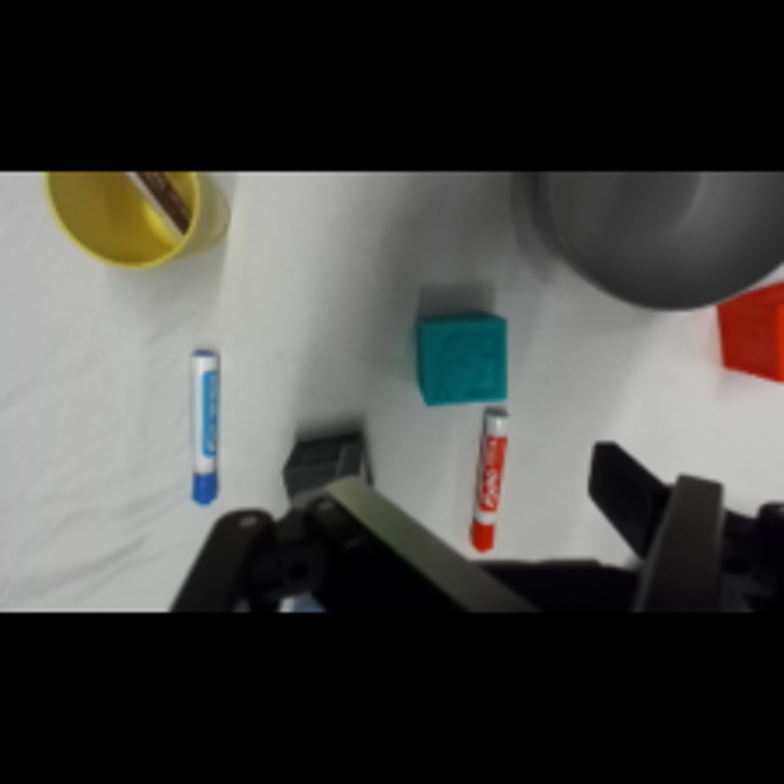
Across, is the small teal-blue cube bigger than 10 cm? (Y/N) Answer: N
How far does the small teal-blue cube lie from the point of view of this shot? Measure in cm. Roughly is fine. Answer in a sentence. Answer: That's 28 cm.
